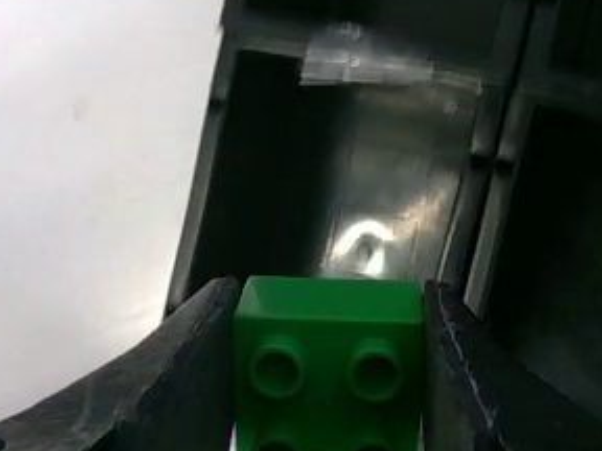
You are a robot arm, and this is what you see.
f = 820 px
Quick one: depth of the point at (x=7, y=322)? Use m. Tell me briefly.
Its depth is about 0.470 m.

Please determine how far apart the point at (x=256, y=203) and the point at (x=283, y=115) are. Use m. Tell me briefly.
Best guess: 0.042 m.

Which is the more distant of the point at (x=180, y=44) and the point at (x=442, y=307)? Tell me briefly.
The farther one is the point at (x=180, y=44).

